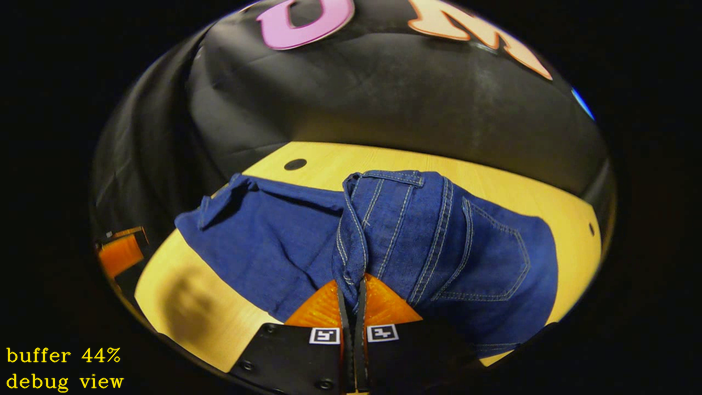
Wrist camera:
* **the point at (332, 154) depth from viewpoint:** 18.0 in
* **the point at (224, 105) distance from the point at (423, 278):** 27.6 in
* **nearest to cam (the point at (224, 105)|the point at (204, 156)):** the point at (224, 105)
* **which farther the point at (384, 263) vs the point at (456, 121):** the point at (456, 121)
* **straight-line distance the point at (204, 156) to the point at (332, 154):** 22.0 in
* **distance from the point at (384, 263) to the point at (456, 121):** 14.1 in
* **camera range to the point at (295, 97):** 14.4 in
